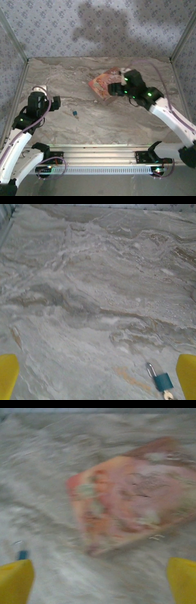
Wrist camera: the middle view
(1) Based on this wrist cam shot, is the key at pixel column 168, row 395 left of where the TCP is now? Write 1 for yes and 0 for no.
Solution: 0
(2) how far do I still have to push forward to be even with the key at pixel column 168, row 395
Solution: 107 mm
